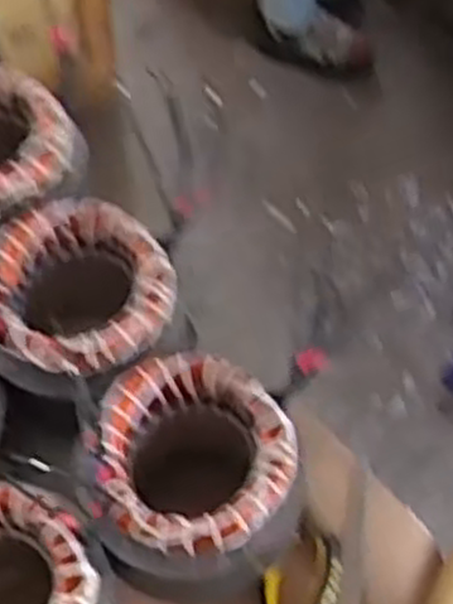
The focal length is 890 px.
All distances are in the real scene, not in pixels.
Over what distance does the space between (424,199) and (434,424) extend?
643mm

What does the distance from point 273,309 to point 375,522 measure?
1.332 m

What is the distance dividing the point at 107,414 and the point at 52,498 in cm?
6.5

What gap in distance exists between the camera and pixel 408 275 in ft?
6.768

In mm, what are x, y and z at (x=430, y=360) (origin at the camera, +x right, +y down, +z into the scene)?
(461, 131, 1973)

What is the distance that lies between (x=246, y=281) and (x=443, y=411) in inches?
20.49

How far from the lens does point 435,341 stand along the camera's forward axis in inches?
80.41

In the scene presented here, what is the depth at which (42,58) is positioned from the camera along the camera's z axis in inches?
75.08

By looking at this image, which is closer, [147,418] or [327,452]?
[147,418]

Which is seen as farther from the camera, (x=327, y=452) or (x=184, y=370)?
(x=327, y=452)

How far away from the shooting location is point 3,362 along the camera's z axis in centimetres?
62.5

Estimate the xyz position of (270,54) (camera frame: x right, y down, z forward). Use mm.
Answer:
(118, -639, 2390)

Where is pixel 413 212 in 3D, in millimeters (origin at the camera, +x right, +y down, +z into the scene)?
(471, -223, 2244)

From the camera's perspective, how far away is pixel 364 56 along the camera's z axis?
2.546 meters

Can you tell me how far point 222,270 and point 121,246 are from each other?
1.330 m

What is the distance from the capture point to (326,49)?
7.515 feet

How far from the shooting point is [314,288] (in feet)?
6.443

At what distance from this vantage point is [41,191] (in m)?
0.702

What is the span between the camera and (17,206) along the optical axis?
0.680 meters

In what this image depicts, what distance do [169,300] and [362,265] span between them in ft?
4.597
